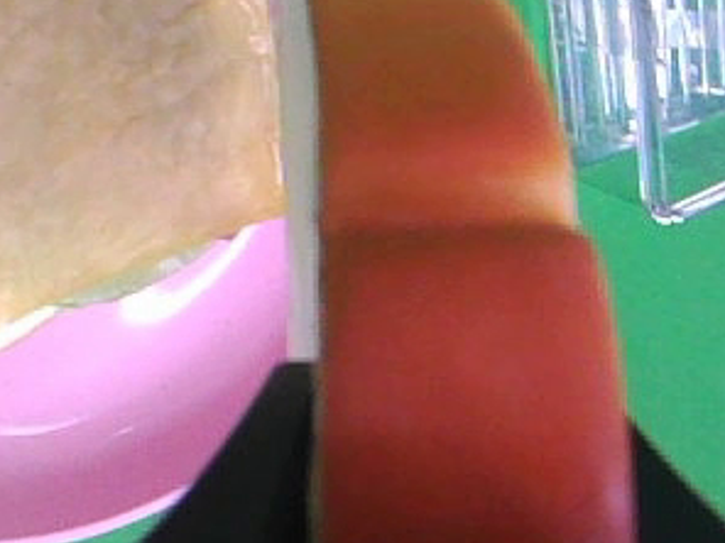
Prompt: Looking at this photo, is point (307, 490) or point (74, 399) farther from where the picture was taken? Reply in plain English.
Response: Point (74, 399), it's more distant.

Prompt: Along the viewing direction, how far away is point (571, 365)? Reply in plain English.
Response: Approximately 7.6cm.

Prompt: is point (606, 502) closer than 5.5cm to the camera
Response: No

Prompt: Quick one: depth of point (189, 52)? Reply in plain English.
Response: The depth is 28.5cm.

Prompt: From where this photo was taken, how far away is point (503, 57)? Reply in plain English.
Response: 9.9cm or so.

